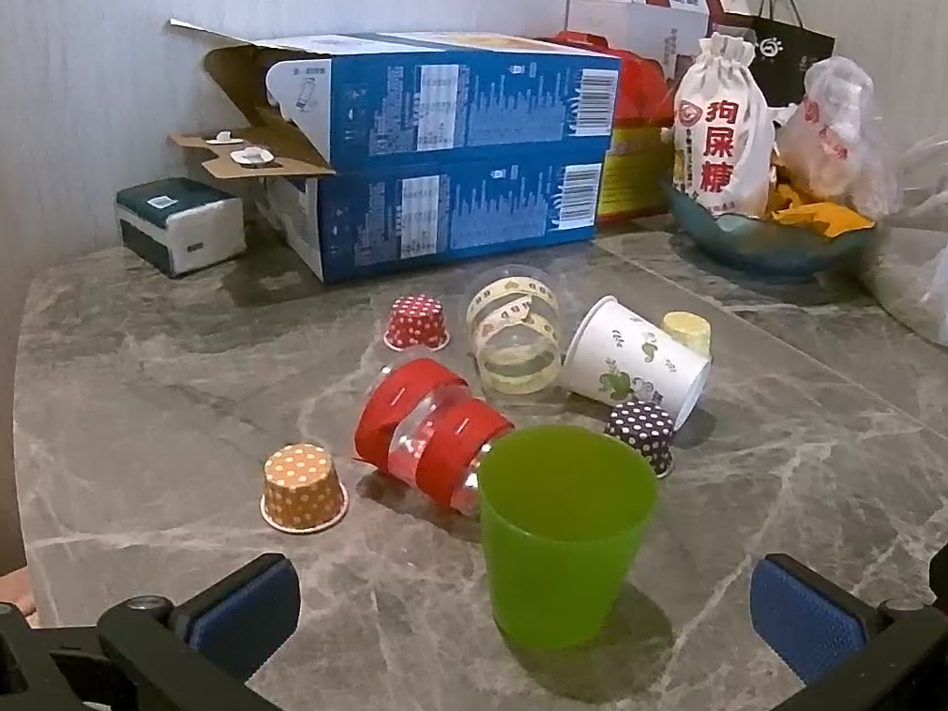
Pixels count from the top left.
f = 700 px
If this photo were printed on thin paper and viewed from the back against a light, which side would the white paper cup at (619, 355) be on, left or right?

left

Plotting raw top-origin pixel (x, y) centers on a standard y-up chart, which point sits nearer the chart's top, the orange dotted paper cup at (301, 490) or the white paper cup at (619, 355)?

the orange dotted paper cup

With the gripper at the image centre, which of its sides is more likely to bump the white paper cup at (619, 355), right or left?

right

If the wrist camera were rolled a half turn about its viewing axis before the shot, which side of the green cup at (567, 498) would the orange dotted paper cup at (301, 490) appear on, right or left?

right

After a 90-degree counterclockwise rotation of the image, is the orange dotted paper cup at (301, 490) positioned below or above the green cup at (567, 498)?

below

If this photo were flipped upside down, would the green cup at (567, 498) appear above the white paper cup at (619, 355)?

yes

